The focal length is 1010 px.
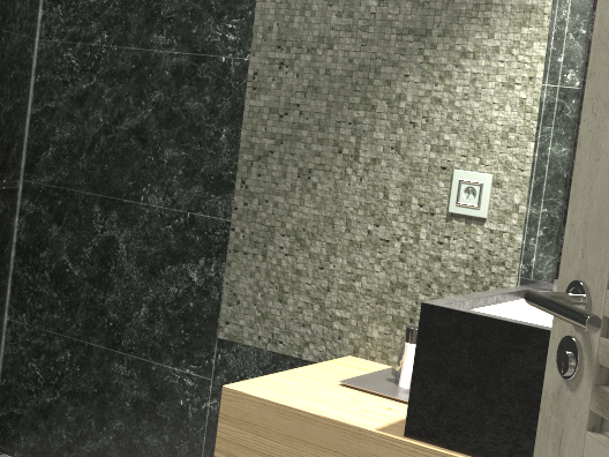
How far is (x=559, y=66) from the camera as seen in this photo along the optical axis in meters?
2.79

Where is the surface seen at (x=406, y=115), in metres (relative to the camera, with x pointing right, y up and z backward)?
(0.31, 0.34, -3.06)

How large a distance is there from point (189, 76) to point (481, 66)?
111 cm

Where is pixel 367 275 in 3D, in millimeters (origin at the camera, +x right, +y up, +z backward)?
(198, -145, -3146)

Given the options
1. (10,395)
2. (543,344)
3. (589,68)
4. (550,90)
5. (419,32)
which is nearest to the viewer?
(589,68)

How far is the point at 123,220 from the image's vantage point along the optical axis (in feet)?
12.2

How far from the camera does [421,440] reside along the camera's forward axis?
2.36 meters

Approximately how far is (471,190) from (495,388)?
2.74 ft

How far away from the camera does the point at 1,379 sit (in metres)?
4.08

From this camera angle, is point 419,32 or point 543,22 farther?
point 419,32

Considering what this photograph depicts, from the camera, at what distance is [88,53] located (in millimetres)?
3808

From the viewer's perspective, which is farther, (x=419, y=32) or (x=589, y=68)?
(x=419, y=32)

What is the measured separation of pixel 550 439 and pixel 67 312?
2709mm

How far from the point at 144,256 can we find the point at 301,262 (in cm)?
68

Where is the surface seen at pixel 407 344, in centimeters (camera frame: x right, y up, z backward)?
(29, -33, -283)

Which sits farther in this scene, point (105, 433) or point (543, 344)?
point (105, 433)

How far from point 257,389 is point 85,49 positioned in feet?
5.70

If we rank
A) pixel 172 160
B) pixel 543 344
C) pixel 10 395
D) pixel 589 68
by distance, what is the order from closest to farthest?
1. pixel 589 68
2. pixel 543 344
3. pixel 172 160
4. pixel 10 395

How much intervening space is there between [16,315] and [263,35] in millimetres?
1544

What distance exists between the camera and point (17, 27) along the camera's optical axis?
377 cm

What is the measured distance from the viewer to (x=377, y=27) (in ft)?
10.2

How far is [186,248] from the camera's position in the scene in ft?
11.7

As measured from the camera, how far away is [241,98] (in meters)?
3.41
